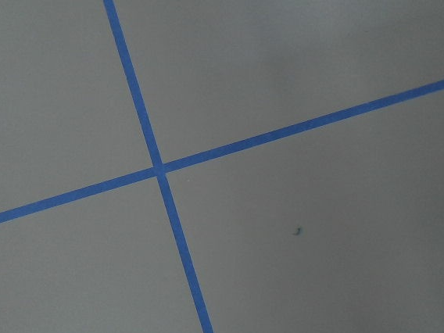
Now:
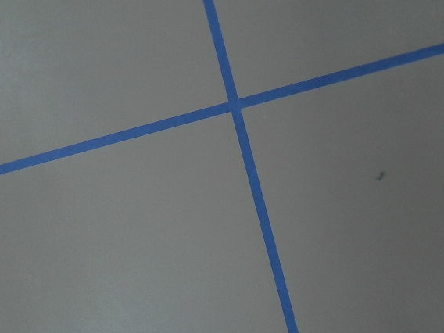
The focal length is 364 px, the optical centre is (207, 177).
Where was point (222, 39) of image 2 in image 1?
[145, 108]
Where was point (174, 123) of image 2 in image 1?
[100, 189]
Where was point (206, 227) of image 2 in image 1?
[136, 292]
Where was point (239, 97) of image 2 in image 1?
[163, 162]
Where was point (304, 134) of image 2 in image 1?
[226, 195]
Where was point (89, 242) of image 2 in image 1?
[12, 316]
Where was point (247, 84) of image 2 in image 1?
[170, 150]
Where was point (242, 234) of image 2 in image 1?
[172, 296]
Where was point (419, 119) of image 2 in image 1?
[327, 178]
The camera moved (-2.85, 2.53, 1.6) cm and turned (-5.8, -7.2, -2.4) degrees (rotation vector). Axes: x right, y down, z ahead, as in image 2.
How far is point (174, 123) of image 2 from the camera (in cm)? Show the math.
Match in image 1: (100, 189)
Lens distortion: small
Without the rotation = (100, 189) rotated by (5.8, 7.2, 2.4) degrees = (148, 149)
Shift in x = 148 - 174 = -26 px
Pixels from centre = 148 - 207 = -59 px
Depth = (focal length × move right - pixels from centre × move ahead) / shift = (364 × (-2.85) - (-59) × 1.6) / (-26) = (-1037.4 - (-94.4)) / (-26) = -943 / (-26) = 36.3 cm
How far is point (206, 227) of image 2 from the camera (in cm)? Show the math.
Match in image 1: (136, 292)
Lens distortion: small
Without the rotation = (136, 292) rotated by (5.8, 7.2, 2.4) degrees = (180, 249)
Shift in x = 180 - 206 = -26 px
Pixels from centre = 180 - 207 = -27 px
Depth = (focal length × move right - pixels from centre × move ahead) / shift = (364 × (-2.85) - (-27) × 1.6) / (-26) = (-1037.4 - (-43.2)) / (-26) = -994.2 / (-26) = 38.2 cm
